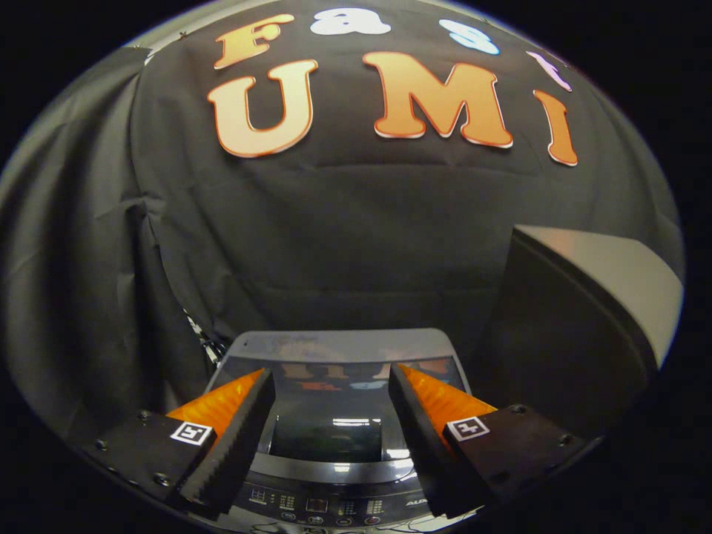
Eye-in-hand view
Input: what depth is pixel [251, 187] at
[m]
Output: Depth: 0.560 m.
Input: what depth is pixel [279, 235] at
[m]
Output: Depth: 0.621 m.
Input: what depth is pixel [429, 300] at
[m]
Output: Depth: 0.670 m.
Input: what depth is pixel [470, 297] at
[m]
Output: Depth: 0.649 m.
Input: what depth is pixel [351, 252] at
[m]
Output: Depth: 0.623 m.
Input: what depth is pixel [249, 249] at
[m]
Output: Depth: 0.652 m.
